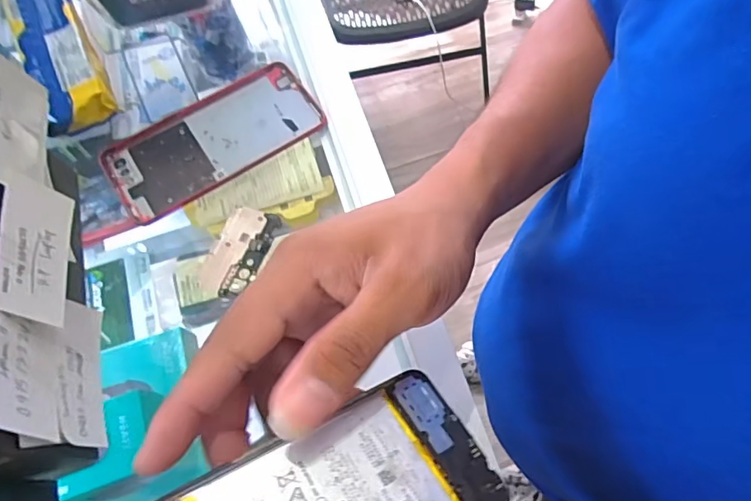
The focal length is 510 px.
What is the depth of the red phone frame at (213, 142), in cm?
38.3
